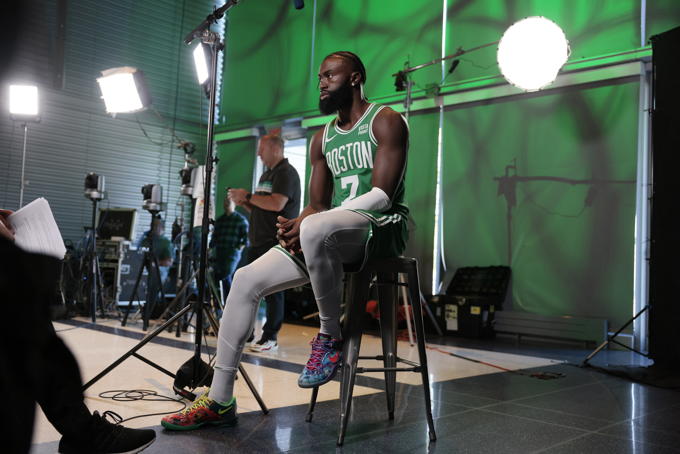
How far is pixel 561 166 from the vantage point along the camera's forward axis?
19.1 feet

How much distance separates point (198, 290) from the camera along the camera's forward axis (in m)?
2.36

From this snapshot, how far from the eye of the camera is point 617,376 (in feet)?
11.5

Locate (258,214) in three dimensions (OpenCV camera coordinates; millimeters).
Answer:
(-631, -98, 4055)

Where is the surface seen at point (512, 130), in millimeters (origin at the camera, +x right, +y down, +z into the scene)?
(2056, -1144, 6215)

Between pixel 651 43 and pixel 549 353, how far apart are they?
2984 millimetres

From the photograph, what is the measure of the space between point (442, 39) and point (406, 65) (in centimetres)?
56

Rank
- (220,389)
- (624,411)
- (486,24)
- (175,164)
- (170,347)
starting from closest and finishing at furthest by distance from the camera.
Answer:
(220,389)
(624,411)
(170,347)
(486,24)
(175,164)

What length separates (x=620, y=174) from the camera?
214 inches

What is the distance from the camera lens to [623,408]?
255 cm

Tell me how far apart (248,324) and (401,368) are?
584 mm

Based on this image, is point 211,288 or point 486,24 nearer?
point 211,288

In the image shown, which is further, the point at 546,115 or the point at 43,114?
the point at 43,114

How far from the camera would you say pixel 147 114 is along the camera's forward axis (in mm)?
8695

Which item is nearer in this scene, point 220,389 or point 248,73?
point 220,389

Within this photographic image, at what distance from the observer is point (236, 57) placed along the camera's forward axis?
374 inches

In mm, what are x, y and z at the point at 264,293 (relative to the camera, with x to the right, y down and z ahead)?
(-284, 248, 1965)

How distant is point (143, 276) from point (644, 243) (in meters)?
6.03

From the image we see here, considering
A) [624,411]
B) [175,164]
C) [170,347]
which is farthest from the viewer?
[175,164]

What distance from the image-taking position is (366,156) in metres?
2.00

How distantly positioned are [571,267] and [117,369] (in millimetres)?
4677

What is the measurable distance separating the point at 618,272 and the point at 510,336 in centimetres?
132

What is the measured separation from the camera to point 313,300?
6805mm
